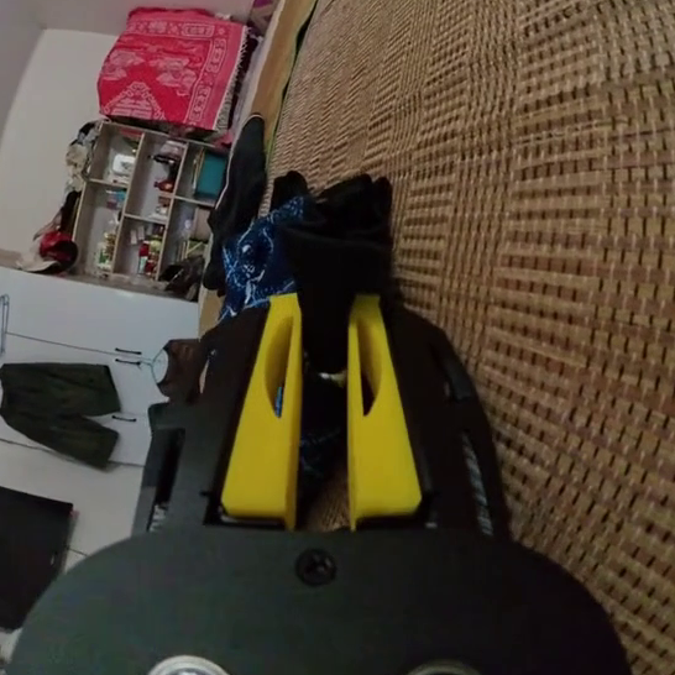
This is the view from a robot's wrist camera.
direct distance the surface at [223, 104]–the surface at [134, 266]: 152 centimeters
direct distance the surface at [40, 303]–the surface at [189, 58]: 207 centimeters
direct distance the surface at [213, 77]–the surface at [174, 177]: 86 centimeters
the surface at [174, 177] depth estimate: 243 centimeters
depth at the surface at [134, 266]: 262 centimeters
the surface at [40, 303] camera depth: 192 centimeters
distance from camera to the surface at [223, 104]: 206 centimeters
